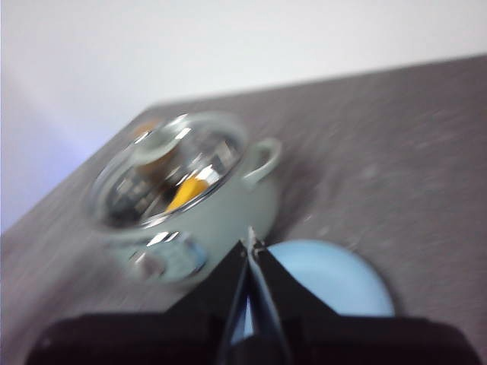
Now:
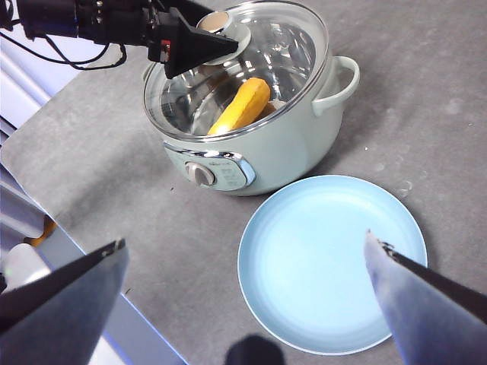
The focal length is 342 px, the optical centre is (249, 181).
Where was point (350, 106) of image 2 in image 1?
[285, 189]
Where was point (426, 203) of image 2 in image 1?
[373, 251]
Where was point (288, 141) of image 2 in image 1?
[231, 214]
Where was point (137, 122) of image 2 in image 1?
[82, 246]
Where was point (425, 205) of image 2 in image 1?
[373, 253]
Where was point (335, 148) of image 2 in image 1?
[280, 225]
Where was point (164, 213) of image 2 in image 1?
hidden
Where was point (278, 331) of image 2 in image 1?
out of view
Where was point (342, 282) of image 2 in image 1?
hidden
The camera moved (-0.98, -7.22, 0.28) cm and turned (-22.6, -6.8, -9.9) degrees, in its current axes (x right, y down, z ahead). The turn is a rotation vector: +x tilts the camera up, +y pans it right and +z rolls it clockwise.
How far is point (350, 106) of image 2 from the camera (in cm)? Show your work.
Same point in image 1: (285, 189)
Lens distortion: small
Corrected for the turn = (285, 189) rotated by (22.6, 6.8, 9.9) degrees = (341, 58)
Disparity in y = 58 − 106 = -48 px
Pixels from centre = 58 − 181 = -123 px
Depth = (focal length × move down − pixels from centre × move ahead) ÷ disparity = (342 × (-7.22) − (-123) × 0.28) ÷ (-48) = (-2469.24 − (-34.44)) ÷ (-48) = -2434.8 ÷ (-48) = 50.7 cm
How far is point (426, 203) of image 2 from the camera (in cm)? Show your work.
Same point in image 1: (373, 251)
Lens distortion: small
Corrected for the turn = (373, 251) rotated by (22.6, 6.8, 9.9) degrees = (416, 140)
Disparity in y = 140 − 203 = -63 px
Pixels from centre = 140 − 181 = -41 px
Depth = (focal length × move down − pixels from centre × move ahead) ÷ disparity = (342 × (-7.22) − (-41) × 0.28) ÷ (-63) = (-2469.24 − (-11.48)) ÷ (-63) = -2457.76 ÷ (-63) = 39.0 cm
